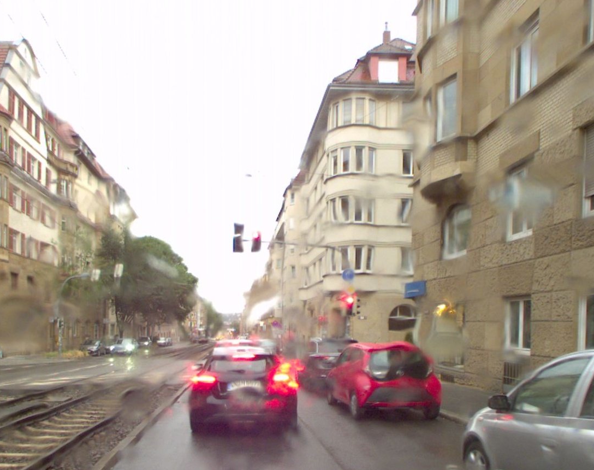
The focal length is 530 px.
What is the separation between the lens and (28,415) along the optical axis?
32.6 feet

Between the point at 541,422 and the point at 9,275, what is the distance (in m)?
38.9

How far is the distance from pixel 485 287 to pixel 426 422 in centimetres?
639

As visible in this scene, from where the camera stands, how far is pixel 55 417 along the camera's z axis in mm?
9847

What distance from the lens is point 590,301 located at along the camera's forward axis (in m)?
11.2

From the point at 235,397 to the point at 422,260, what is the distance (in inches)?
520

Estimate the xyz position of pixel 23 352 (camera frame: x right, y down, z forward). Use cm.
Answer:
(-2104, 872, 3744)

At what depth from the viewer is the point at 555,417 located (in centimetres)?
396

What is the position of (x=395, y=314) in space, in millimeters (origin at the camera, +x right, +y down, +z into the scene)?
(7157, 6060, 40735)

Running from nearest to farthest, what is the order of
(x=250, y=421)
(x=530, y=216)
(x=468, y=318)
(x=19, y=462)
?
(x=19, y=462) < (x=250, y=421) < (x=530, y=216) < (x=468, y=318)

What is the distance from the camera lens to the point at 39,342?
134 feet

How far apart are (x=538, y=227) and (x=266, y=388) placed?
784 centimetres

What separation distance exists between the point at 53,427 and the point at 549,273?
35.3ft

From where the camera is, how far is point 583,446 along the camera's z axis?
139 inches

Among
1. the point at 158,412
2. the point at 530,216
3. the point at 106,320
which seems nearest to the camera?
the point at 158,412

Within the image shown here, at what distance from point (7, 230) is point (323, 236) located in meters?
22.7

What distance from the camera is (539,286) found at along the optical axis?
12.6m

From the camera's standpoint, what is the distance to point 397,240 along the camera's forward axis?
3674cm

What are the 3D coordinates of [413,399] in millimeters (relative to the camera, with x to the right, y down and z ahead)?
(2117, 3023, 9785)

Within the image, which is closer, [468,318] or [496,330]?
[496,330]

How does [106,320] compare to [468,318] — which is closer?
[468,318]

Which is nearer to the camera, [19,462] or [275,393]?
[19,462]

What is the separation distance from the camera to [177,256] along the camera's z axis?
7867 cm
